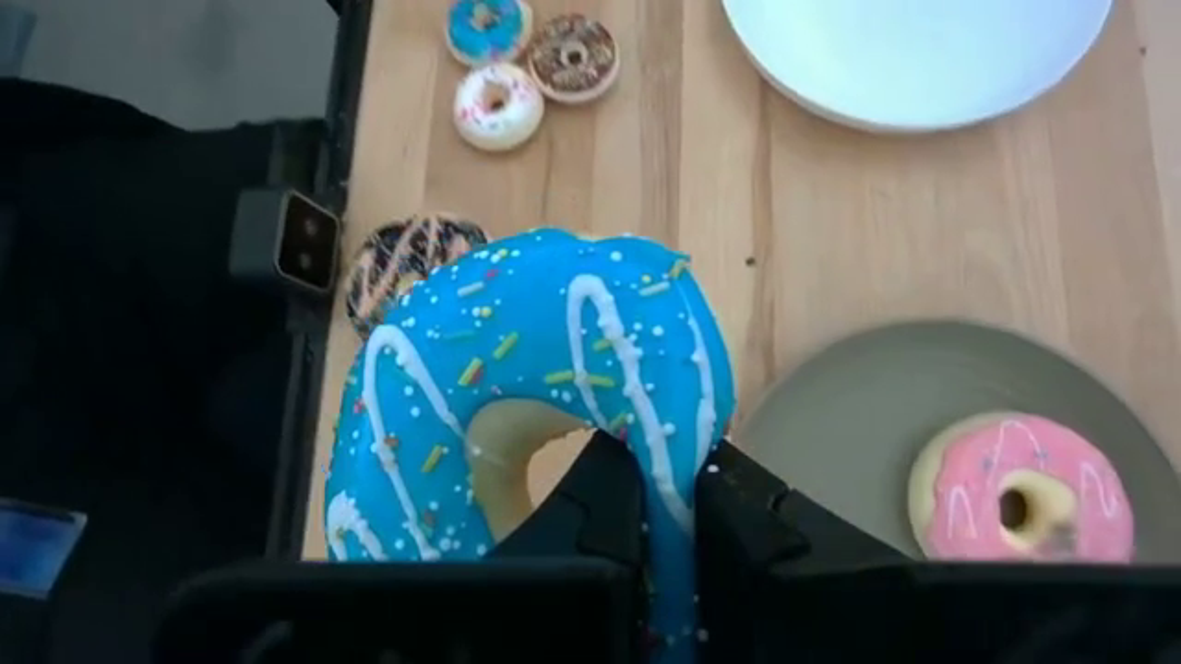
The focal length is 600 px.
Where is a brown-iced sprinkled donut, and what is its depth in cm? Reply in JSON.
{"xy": [572, 56], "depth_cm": 31.3}
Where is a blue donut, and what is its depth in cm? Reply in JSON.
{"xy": [486, 43], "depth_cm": 31.8}
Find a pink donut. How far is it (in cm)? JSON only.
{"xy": [1019, 498], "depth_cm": 24.0}
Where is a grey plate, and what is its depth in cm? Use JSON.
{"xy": [838, 430], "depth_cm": 26.9}
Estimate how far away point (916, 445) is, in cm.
26.5
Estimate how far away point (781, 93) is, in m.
0.315
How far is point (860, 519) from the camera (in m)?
0.256
